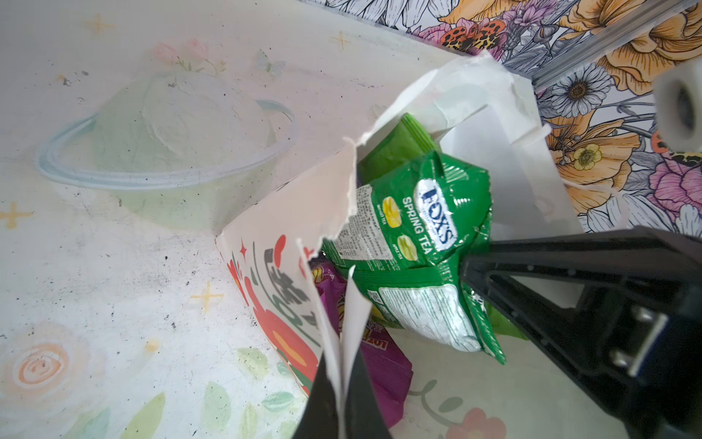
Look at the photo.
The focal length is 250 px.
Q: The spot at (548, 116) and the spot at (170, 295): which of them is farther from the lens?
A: I think the spot at (548, 116).
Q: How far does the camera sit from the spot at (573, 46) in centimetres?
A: It's about 62.7 cm away.
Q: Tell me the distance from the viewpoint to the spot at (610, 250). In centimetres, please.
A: Roughly 10.6 cm.
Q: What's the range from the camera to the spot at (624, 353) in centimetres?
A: Its depth is about 10.2 cm.
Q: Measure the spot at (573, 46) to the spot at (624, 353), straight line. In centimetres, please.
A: Close to 83.6 cm.
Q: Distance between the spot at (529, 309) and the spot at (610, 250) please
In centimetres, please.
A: Just about 4.3 cm.
